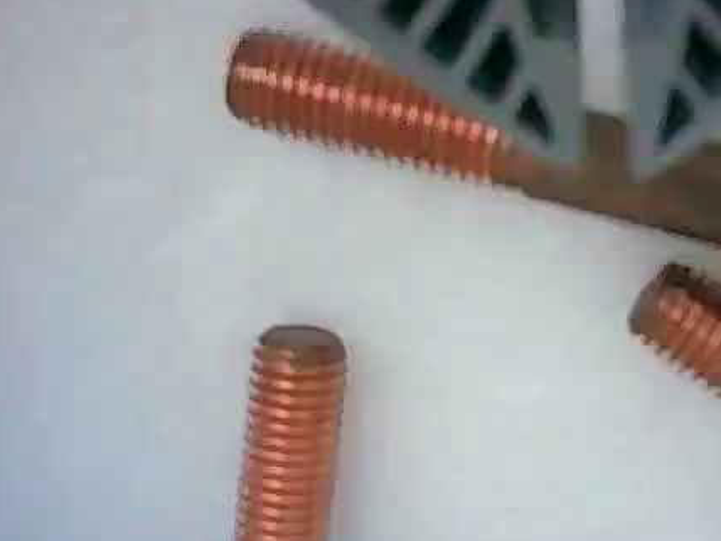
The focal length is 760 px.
The image puts the point at (430, 334) at a depth of 184 mm.
The point at (74, 491) lies at roughly 166 mm from the camera.
Measured in 3D, the distance from the point at (248, 160) to the point at (430, 334) is 64 mm.
The scene depth at the point at (78, 127) is 200 mm.
